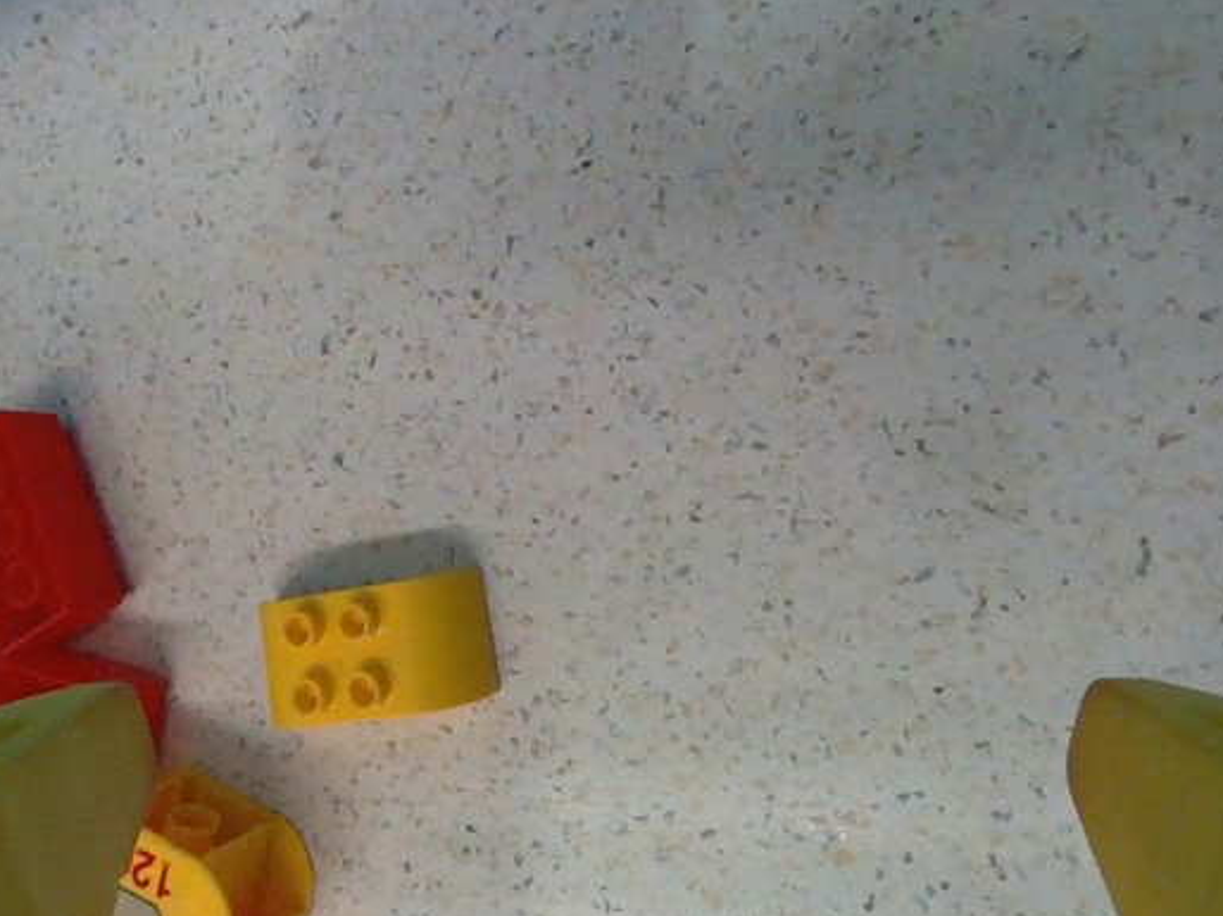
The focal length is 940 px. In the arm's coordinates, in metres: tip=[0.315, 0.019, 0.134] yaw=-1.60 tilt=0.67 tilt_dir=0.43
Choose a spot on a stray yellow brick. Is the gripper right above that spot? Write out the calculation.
Stray yellow brick: at (377, 648)
Where the gripper would land: (788, 607)
Offset right in the picture ≈ -0.095 m
Offset up in the picture ≈ -0.011 m
Picture right, in the arm's axes = (cos(yaw), sin(yaw)) = (cos(-1.60), sin(-1.60)) = (-0.029, -1.000)
Picture up, in the arm's axes = (-sin(yaw), cos(yaw)) = (1.000, -0.029)
Move = offset right × picture right + offset up × picture up = -0.095 × (-0.029, -1.000) + (-0.011) × (1.000, -0.029) = (-0.008, 0.095) m
New position = tip + move = (0.315, 0.019) + (-0.008, 0.095) = (0.307, 0.114) m
Length of the move = √((-0.008)² + 0.095²) = 0.095 m
Lined up (within 0.02 m)? 0.095 ≥ 0.02, so no
